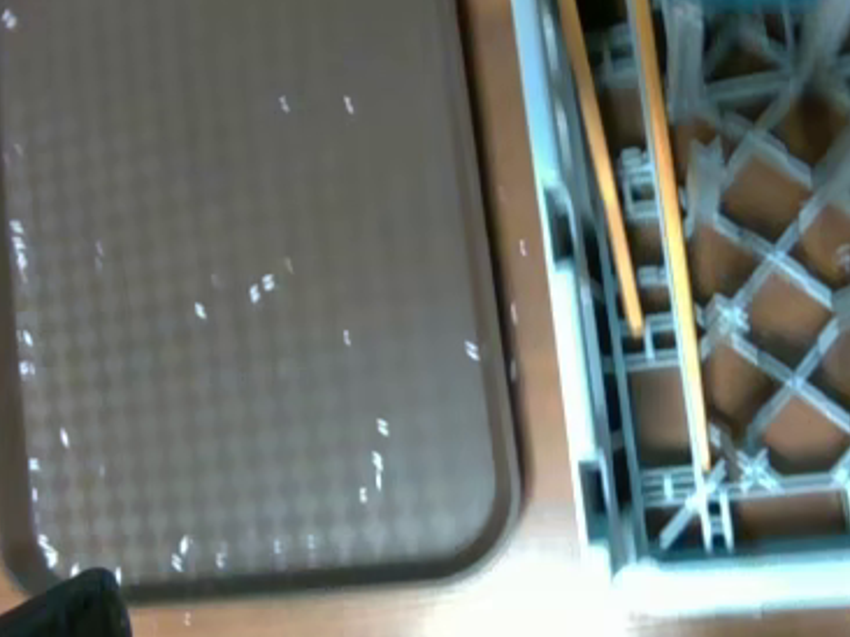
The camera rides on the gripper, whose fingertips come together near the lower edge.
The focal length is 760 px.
Does the black tray at (251,431) lie on the left-hand or right-hand side of the gripper?
Left.
What is the projected distance from the fingertips to the black tray at (251,431) along the approach direction? Answer in mm.
About 269mm along the axis.
